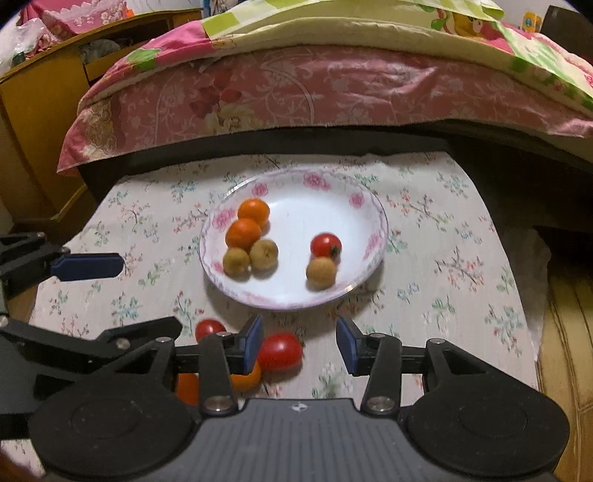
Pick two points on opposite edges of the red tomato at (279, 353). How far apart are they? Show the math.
Physical size ~ 2.8 cm
Edges: (273, 334), (285, 369)
Size in pixels = sqrt((285 - 273)**2 + (369 - 334)**2) = 37 px
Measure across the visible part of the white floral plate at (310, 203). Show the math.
Physical size ~ 17.6 cm
Edges: (200, 256), (387, 221)
Size in pixels = sqrt((387 - 200)**2 + (256 - 221)**2) = 190 px
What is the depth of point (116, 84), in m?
0.307
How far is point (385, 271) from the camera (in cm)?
25.3
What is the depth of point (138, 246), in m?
0.308
